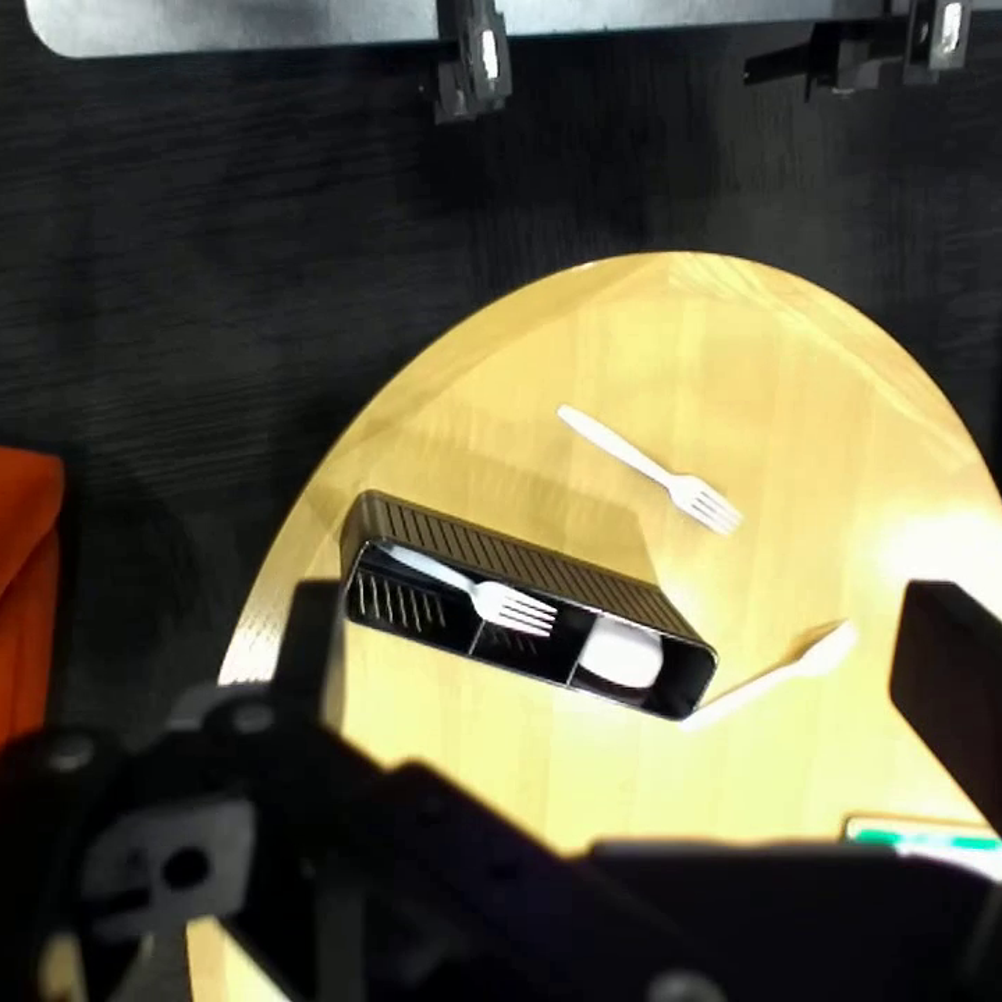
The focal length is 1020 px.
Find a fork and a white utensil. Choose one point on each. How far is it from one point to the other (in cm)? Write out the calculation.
Fork: at (697, 498), depth ~ 76.2 cm
White utensil: at (834, 645), depth ~ 81.0 cm
Difference in the image plane ~ 16.7 cm
Depth difference = 81.0 - 76.2 = 4.8 cm
Total distance = sqrt(difference in the image plane**2 + depth difference**2) = sqrt(16.7**2 + 4.8**2) = 17.4 cm
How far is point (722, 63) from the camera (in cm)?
119.1
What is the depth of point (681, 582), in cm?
79.0
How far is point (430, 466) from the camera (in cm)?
74.5
